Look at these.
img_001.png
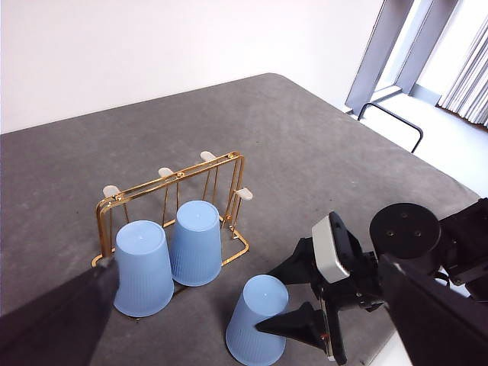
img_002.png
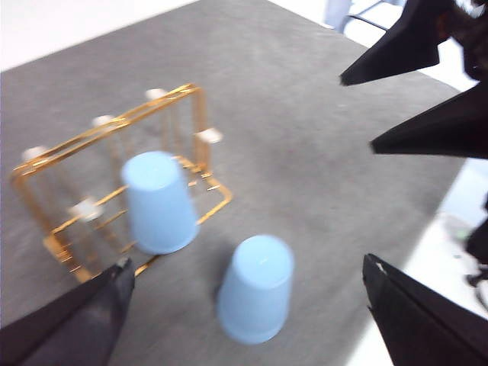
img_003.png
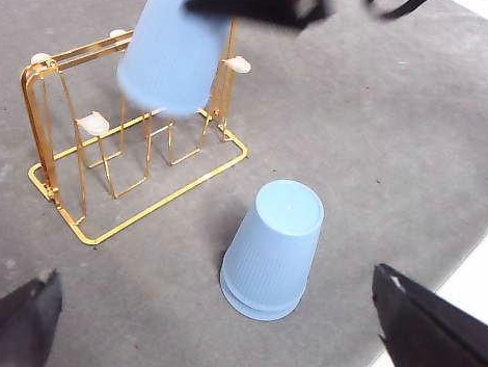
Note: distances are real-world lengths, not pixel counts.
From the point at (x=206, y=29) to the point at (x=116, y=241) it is 265 millimetres.
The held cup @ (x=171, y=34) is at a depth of 304 millimetres.
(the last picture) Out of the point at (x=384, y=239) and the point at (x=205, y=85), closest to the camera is the point at (x=205, y=85).
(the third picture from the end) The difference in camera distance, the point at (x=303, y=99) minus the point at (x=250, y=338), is 704 millimetres.
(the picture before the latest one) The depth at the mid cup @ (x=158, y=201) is 363 millimetres.
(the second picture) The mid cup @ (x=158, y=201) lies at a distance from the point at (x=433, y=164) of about 522 millimetres.
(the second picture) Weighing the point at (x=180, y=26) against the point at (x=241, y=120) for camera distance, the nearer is the point at (x=241, y=120).
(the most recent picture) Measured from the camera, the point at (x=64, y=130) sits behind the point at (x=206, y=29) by 266 millimetres.
